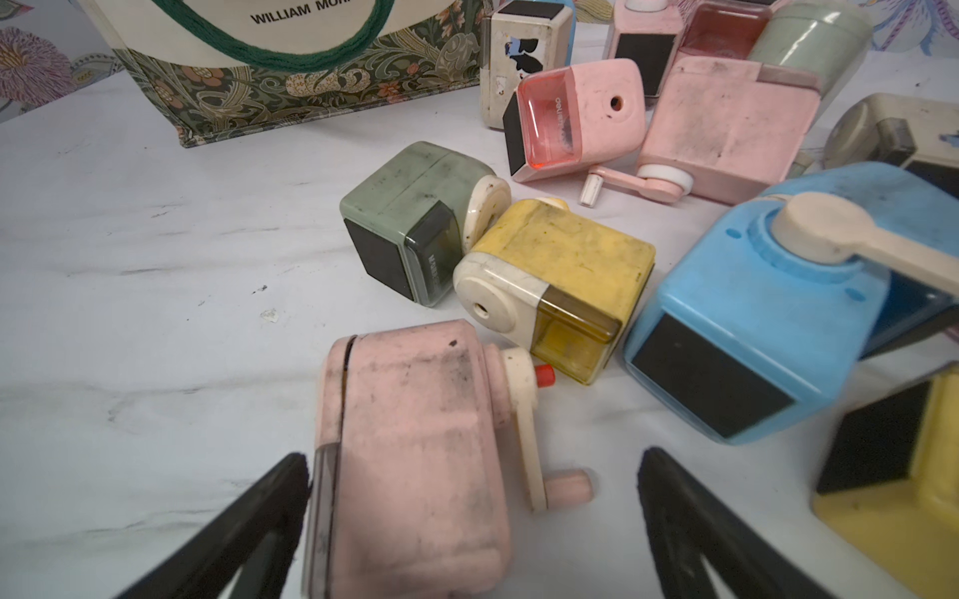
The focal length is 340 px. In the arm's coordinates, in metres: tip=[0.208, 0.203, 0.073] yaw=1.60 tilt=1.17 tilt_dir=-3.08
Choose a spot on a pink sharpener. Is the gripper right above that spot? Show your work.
Pink sharpener: at (409, 445)
Spot straight below the gripper: (471, 482)
Error right in the picture ≈ -0.020 m
Error up in the picture ≈ 0.010 m
Picture right, in the arm's axes = (cos(yaw), sin(yaw)) = (cos(1.60), sin(1.60)) = (-0.029, 1.000)
Picture up, in the arm's axes = (-sin(yaw), cos(yaw)) = (-1.000, -0.029)
Move = error right × picture right + error up × picture up = -0.020 × (-0.029, 1.000) + 0.010 × (-1.000, -0.029) = (-0.009, -0.020) m
Target = tip + move = (0.208, 0.203) + (-0.009, -0.020) = (0.199, 0.183) m
Distance to move = √((-0.009)² + (-0.020)²) = 0.022 m
Lined up (within 0.02 m)? 0.022 ≥ 0.02, so no
